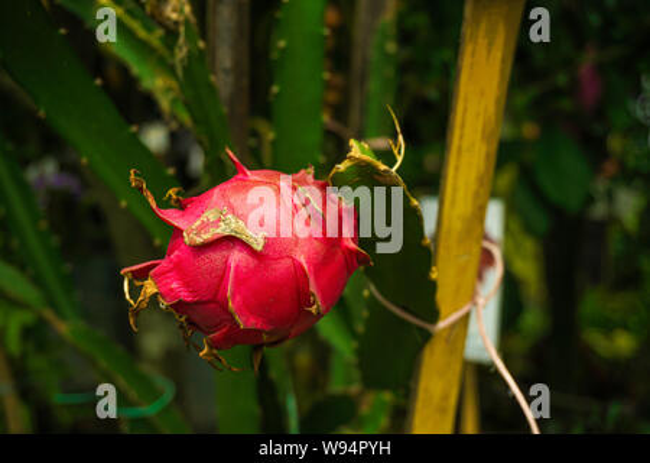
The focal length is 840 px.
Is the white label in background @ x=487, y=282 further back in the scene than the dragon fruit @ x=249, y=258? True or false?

True.

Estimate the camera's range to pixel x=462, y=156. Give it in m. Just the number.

0.456

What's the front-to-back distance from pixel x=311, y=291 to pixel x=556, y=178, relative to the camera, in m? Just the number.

0.359

